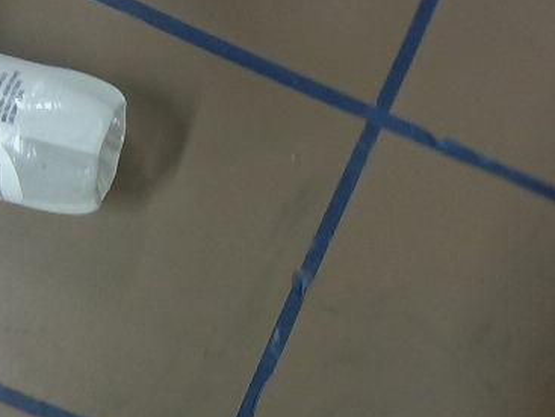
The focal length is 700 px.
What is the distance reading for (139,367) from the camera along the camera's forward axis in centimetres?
41.0

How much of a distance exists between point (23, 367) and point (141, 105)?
16.8 cm

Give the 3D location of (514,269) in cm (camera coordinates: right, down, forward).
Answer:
(14.4, 3.7, 42.4)

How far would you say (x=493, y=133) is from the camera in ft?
1.39

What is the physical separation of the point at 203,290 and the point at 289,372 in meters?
0.07

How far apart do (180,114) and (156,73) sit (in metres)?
0.03

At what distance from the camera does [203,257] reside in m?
0.41

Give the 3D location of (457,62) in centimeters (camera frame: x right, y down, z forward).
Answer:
(10.8, -8.8, 42.1)

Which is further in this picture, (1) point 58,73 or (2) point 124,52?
(2) point 124,52

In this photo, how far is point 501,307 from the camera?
42.3 centimetres

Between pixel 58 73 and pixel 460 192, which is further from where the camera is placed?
pixel 460 192

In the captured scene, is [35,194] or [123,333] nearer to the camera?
[35,194]

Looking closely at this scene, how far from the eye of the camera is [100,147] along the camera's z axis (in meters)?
0.34

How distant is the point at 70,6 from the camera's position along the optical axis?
1.337 ft

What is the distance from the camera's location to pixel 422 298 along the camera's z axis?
0.42 meters

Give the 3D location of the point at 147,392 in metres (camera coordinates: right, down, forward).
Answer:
(-0.076, 0.108, 0.410)

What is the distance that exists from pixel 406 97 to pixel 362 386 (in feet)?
0.57

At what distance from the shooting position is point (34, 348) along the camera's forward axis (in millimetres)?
406

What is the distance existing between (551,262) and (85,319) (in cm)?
28.1

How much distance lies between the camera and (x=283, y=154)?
41.5cm

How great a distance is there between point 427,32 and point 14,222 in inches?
10.58
